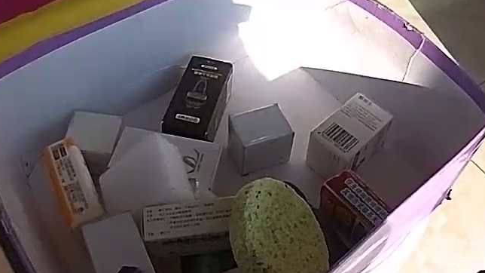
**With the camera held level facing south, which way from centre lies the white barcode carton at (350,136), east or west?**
west

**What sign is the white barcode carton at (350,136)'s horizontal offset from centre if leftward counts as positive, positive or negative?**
negative

